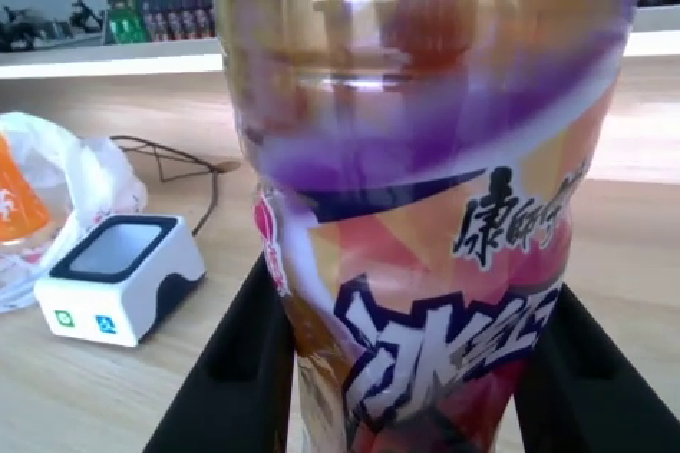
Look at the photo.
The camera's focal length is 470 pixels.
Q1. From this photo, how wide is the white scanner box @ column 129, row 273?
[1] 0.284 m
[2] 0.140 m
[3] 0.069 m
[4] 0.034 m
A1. [2] 0.140 m

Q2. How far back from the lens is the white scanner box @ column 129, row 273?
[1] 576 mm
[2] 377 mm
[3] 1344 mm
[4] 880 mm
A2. [2] 377 mm

